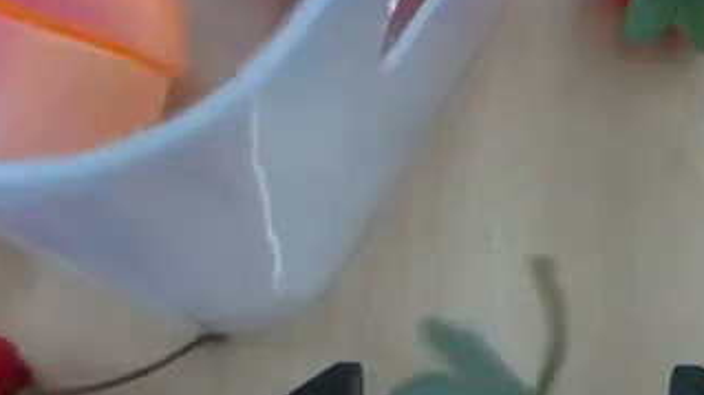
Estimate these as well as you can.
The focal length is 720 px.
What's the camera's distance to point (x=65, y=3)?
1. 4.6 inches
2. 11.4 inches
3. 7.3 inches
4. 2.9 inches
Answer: 1. 4.6 inches
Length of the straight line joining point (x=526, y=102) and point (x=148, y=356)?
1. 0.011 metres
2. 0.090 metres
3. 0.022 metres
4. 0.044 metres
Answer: 2. 0.090 metres
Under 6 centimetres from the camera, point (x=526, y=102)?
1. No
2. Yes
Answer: 1. No
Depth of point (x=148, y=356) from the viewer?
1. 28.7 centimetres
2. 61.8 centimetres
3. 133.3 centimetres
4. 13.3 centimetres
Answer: 4. 13.3 centimetres
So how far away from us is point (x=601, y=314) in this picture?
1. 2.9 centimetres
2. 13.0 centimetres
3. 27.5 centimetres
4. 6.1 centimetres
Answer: 2. 13.0 centimetres
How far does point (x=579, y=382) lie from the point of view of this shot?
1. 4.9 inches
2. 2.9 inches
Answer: 1. 4.9 inches
